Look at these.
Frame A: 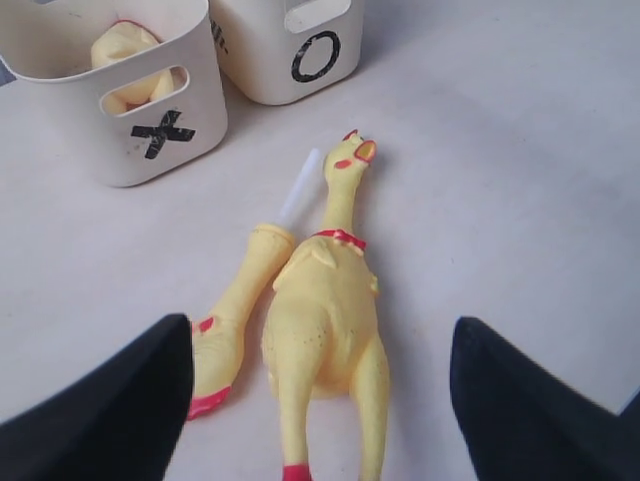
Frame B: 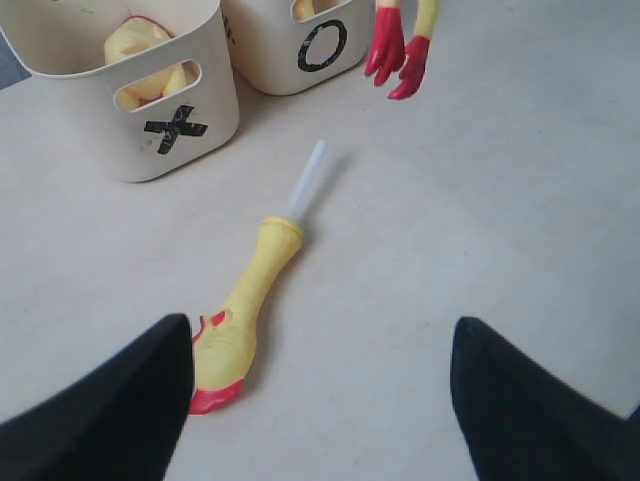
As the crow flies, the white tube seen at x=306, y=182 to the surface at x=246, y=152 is 0.083m.
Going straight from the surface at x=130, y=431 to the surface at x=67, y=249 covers 0.437m.
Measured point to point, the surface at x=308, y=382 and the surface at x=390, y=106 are 0.324m apart.
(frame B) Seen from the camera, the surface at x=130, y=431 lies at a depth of 0.085m.
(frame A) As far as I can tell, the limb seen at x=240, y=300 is 0.394m from the camera.
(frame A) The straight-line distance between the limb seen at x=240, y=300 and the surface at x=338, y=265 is 0.085m.
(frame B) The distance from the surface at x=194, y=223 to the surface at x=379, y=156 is 0.201m.
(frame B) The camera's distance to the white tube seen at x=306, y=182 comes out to 0.497m.
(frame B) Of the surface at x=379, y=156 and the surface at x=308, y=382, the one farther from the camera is the surface at x=379, y=156.
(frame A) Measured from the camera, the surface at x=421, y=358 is 0.387m away.
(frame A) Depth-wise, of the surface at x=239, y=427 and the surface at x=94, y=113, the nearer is the surface at x=239, y=427.
